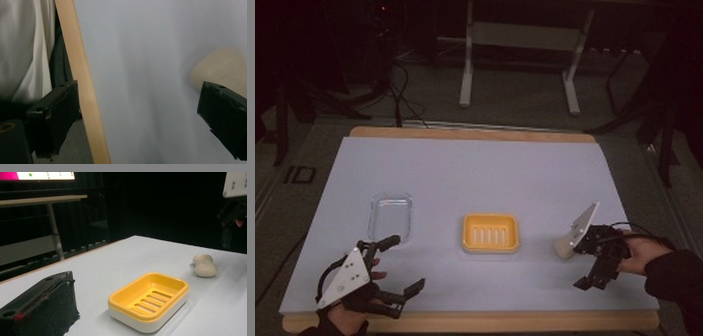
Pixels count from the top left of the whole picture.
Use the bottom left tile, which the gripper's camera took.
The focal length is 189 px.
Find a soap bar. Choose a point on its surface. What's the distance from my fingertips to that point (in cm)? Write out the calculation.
Where the fingertips would meet: at (165, 285), depth ≈ 11.4 cm
Soap bar: at (205, 267), depth ≈ 42.2 cm
Ahead = object depth - fingertip depth = 42.2 - 11.4 = 30.8 cm
Right of the fingertips ≈ 11.6 cm
Down from the fingertips ≈ -2.1 cm
Distance = √(ahead² + right² + down²) = √(30.8² + 11.6² + (-2.1)²) = 33.0 cm
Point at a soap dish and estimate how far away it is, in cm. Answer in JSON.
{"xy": [149, 299], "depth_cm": 34.1}
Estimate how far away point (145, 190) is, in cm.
111.0
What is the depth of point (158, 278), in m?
0.373
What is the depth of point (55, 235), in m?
1.637
